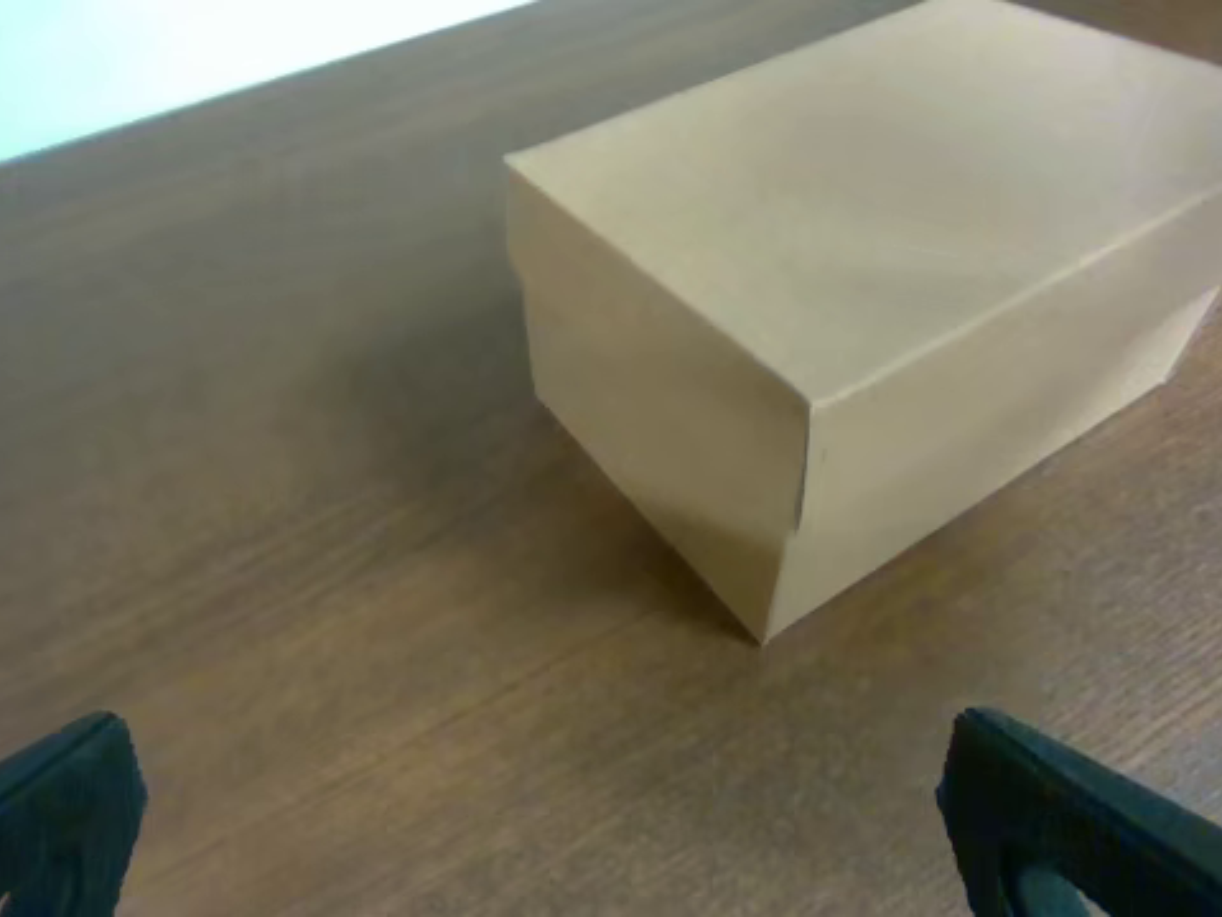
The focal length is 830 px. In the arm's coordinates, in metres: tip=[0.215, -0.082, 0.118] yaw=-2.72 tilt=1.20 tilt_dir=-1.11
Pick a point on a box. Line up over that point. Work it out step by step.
Box: pixel (874, 258)
Where the gripper would land: below the picture
Offset right in the picture ≈ 0.077 m
Offset up in the picture ≈ 0.134 m
Picture right, in the arm's axes = (cos(yaw), sin(yaw)) = (cos(-2.72), sin(-2.72)) = (-0.912, -0.409)
Picture up, in the arm's axes = (-sin(yaw), cos(yaw)) = (0.409, -0.912)
Move = offset right × picture right + offset up × picture up = 0.077 × (-0.912, -0.409) + 0.134 × (0.409, -0.912) = (-0.015, -0.154) m
Goal = tip + move = (0.215, -0.082) + (-0.015, -0.154) = (0.200, -0.236) m
Length of the move = √((-0.015)² + (-0.154)²) = 0.155 m
Lined up before moving (within 0.02 m)? 0.155 ≥ 0.02, so no
